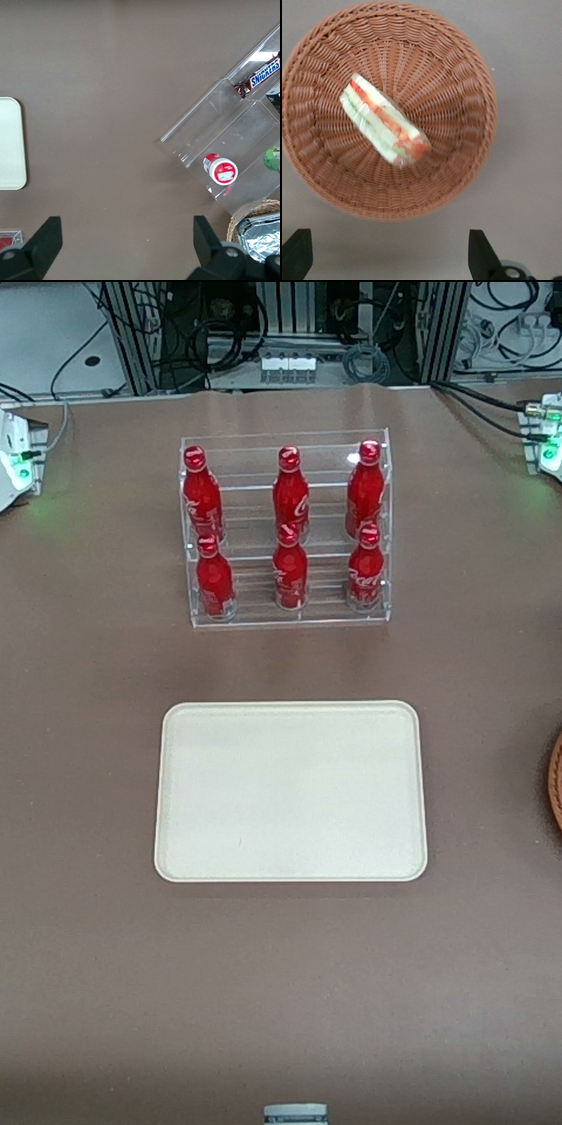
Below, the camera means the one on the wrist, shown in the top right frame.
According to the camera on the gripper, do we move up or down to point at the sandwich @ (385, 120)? up
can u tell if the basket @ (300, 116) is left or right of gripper left
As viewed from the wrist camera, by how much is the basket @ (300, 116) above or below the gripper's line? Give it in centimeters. up: 6.1 cm
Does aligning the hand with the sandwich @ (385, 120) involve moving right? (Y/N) N
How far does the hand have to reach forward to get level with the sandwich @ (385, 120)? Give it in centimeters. approximately 15.5 cm
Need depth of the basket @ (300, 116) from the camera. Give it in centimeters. approximately 37.3 cm
